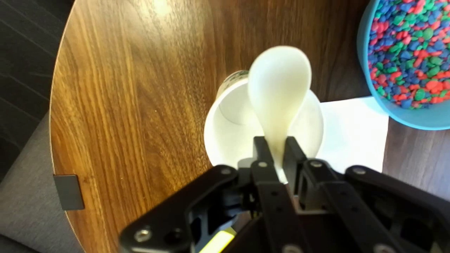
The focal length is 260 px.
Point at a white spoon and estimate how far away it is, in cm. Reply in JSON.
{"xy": [280, 69], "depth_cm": 15.5}
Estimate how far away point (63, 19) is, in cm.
118.0
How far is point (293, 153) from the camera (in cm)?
14.3
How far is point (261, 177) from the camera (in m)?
0.115
